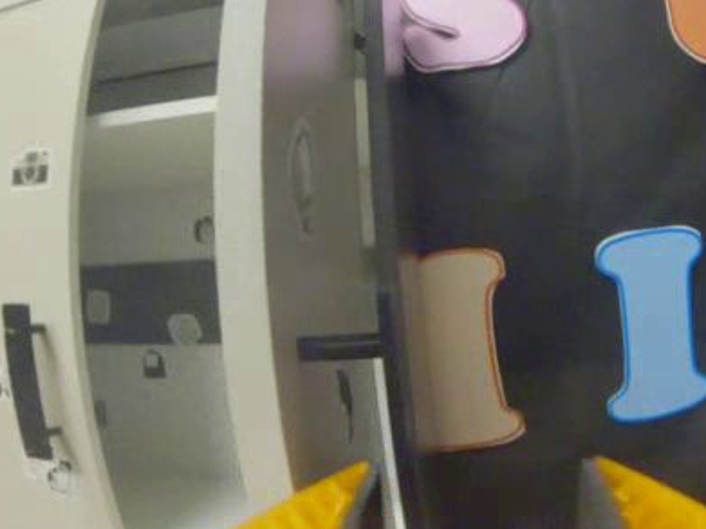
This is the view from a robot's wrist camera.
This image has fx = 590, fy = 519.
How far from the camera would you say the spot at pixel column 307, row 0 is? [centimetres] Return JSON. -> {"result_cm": 23.2}
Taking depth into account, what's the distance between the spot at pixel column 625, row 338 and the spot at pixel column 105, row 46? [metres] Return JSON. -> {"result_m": 0.788}
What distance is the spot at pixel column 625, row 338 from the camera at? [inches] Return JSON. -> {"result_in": 27.9}
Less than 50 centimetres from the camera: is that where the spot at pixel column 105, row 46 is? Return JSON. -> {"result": false}
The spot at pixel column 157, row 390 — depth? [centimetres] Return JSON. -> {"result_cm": 76.5}
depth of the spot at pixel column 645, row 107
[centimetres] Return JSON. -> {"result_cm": 70.1}
